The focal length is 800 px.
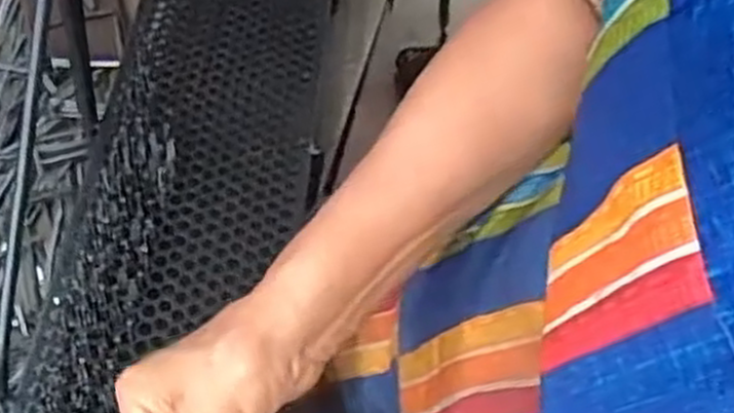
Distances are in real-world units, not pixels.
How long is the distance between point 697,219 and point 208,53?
0.411 meters

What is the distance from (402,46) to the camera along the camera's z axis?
1.395m

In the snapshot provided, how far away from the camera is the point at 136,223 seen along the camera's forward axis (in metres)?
0.478

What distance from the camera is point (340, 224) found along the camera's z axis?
1.186 feet

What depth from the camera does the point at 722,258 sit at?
25.3 cm

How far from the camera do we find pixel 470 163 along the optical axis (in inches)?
15.14

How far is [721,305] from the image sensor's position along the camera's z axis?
0.250 metres

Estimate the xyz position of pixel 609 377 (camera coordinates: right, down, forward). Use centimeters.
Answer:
(7.9, 5.9, 29.5)

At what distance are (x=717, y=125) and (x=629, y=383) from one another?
0.085 m

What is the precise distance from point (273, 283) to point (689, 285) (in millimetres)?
161

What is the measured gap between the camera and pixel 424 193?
378 mm

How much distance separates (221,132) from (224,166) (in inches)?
1.22

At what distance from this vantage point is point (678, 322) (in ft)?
0.866

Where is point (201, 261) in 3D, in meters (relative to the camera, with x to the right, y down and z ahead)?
(-0.101, 0.033, 0.476)

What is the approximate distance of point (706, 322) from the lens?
0.832ft

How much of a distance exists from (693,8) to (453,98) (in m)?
0.121

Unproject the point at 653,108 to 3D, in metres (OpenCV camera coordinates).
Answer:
(0.087, -0.030, 0.289)
